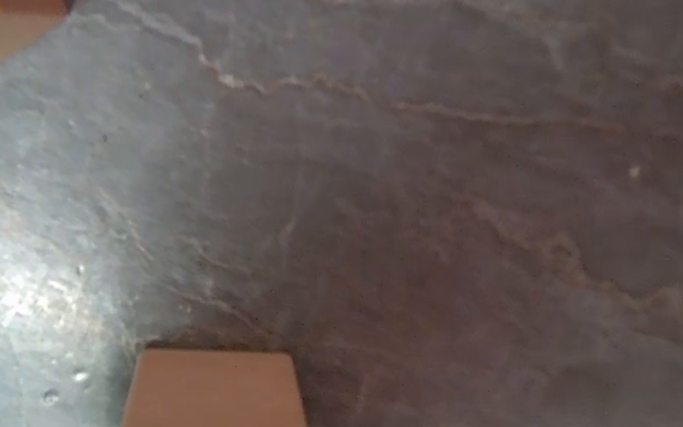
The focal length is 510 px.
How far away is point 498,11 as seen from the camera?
0.307 feet

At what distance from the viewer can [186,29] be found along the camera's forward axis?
0.268 ft

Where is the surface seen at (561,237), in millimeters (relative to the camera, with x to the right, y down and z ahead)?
(38, 4, 109)

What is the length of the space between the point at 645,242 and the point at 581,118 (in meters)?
0.026

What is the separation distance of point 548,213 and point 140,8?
80 millimetres

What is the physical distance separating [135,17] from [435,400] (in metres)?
0.090

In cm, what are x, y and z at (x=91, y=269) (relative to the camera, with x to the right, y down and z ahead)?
(-4.7, 1.0, 8.9)

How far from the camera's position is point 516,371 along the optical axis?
11.5cm

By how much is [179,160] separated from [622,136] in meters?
0.077

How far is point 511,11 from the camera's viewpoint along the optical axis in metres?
0.094

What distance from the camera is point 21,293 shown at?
88 millimetres

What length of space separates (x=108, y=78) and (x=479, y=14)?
0.062m

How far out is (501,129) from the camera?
100 mm

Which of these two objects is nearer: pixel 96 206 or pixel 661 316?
pixel 96 206

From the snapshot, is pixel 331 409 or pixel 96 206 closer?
pixel 96 206

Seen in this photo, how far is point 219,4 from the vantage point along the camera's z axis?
8.2cm

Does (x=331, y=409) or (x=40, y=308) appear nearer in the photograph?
(x=40, y=308)

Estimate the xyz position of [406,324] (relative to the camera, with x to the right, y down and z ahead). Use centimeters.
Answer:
(1.1, 2.0, 10.7)

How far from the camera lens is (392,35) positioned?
3.56 inches

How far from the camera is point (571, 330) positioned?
115mm

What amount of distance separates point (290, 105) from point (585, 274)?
63 mm
